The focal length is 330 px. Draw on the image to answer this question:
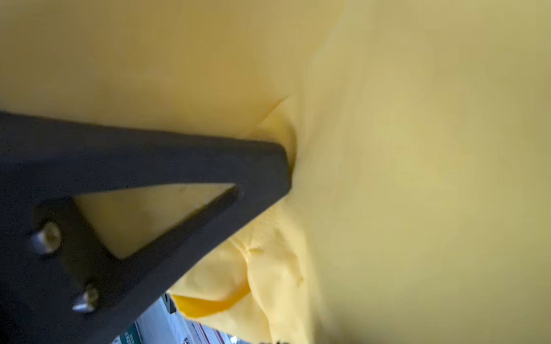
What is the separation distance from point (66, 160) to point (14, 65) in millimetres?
22

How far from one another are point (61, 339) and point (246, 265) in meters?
0.055

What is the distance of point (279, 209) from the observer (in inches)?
4.08

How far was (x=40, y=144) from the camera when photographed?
2.65 inches

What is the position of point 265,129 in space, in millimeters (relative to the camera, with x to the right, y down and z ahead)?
(-3, -11, 95)

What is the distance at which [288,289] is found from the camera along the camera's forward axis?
4.17 inches

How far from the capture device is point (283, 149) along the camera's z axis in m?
0.094

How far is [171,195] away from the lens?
3.63 inches

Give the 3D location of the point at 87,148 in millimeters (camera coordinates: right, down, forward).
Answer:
(-40, -5, 71)

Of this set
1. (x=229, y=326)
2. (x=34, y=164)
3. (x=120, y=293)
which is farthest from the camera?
(x=229, y=326)

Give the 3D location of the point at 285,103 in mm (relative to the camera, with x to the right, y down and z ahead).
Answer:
(3, -18, 93)

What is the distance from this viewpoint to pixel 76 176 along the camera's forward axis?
0.071 meters

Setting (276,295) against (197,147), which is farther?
(276,295)

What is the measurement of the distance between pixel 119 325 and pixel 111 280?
1.2 centimetres

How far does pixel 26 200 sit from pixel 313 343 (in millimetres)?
81

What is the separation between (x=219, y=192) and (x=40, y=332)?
0.054m

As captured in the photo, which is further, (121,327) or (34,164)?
(121,327)

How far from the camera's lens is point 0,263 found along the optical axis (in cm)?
6.9

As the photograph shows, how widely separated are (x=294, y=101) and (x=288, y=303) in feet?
0.195

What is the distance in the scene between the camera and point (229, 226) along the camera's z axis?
95 millimetres

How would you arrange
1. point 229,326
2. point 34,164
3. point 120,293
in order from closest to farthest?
point 34,164
point 120,293
point 229,326

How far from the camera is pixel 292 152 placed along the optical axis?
0.096 metres
